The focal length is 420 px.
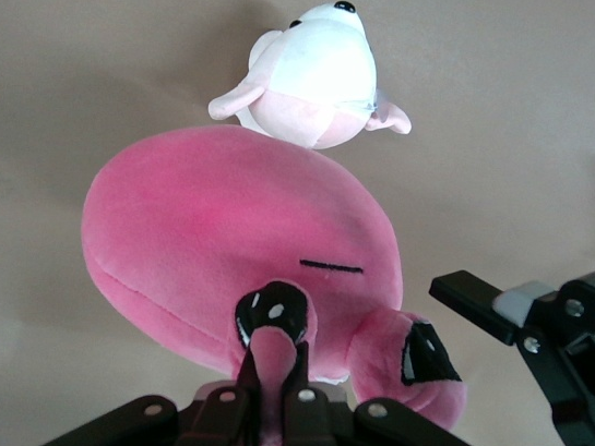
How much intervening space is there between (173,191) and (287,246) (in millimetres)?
60

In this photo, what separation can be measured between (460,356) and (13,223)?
703 mm

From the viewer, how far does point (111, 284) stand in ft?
0.621

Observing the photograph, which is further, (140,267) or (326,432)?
(140,267)

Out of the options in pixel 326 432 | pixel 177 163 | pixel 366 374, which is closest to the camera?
pixel 326 432

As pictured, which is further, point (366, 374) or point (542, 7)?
point (542, 7)

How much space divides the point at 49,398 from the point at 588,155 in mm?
830

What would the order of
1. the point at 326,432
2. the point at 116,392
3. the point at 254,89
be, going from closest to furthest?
the point at 326,432 < the point at 254,89 < the point at 116,392

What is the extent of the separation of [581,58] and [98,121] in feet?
1.915

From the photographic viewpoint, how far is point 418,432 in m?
0.101

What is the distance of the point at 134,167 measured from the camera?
20.4cm

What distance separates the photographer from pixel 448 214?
59.2 centimetres

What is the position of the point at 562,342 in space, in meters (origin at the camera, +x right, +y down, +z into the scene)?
(0.160, 0.073, 0.252)

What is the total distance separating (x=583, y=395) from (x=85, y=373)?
0.556 meters

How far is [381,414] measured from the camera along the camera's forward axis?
10.7cm

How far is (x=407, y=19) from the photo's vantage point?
17.86 inches

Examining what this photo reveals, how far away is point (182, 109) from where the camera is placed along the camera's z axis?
1.436 feet

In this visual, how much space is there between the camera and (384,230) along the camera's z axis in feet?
0.692

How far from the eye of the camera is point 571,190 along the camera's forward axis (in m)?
0.633

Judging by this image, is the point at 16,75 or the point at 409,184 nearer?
the point at 16,75

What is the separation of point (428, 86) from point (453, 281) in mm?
275

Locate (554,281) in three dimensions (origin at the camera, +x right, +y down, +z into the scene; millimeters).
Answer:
(443, 102, 720)

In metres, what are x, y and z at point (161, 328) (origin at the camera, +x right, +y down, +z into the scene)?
(-0.059, 0.046, 0.184)
